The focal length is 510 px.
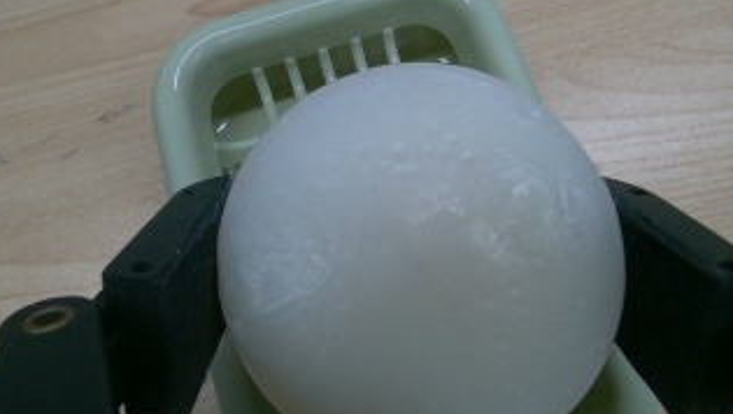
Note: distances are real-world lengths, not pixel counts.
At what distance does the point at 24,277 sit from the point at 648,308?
0.493 feet

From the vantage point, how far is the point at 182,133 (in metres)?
0.11

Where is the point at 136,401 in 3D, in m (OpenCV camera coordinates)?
(-0.032, 0.027, 0.071)

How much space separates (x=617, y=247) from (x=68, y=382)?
0.08m

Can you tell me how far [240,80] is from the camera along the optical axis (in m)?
0.13

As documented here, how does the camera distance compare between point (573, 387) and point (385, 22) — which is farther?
point (385, 22)

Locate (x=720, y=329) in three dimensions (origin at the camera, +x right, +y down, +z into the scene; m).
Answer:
(0.047, 0.016, 0.069)

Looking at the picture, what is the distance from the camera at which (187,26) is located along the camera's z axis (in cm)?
15.0

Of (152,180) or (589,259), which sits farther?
(152,180)

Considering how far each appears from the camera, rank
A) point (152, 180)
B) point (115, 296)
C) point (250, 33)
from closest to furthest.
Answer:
1. point (115, 296)
2. point (250, 33)
3. point (152, 180)

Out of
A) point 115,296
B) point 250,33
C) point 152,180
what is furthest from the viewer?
point 152,180

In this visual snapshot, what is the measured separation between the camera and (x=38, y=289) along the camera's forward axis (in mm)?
137

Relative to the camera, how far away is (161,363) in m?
0.07

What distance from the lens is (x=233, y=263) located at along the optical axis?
2.97 inches

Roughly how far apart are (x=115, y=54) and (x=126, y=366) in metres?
0.11

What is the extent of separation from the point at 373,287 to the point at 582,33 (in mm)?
121

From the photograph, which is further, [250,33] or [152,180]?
[152,180]

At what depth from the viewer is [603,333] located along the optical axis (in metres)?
0.08

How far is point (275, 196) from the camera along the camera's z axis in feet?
0.24

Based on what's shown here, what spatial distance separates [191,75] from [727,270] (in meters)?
0.11

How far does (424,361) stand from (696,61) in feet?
0.45

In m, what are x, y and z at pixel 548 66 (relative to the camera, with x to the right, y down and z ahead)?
(0.053, -0.042, 0.148)

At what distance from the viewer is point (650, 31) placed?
15.0 cm
